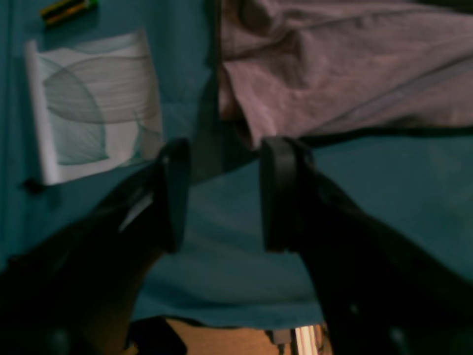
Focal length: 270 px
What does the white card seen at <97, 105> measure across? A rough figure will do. 11 cm
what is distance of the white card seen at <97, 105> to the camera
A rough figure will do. 24 cm
